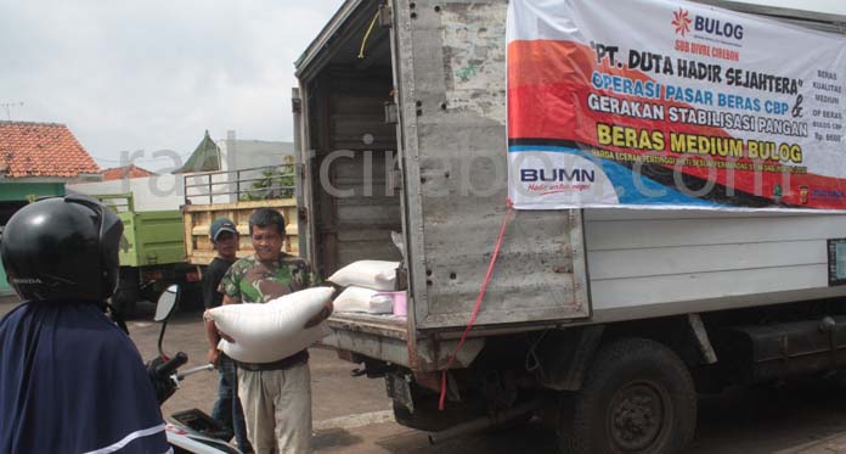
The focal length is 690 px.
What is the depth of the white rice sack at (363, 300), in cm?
435.9
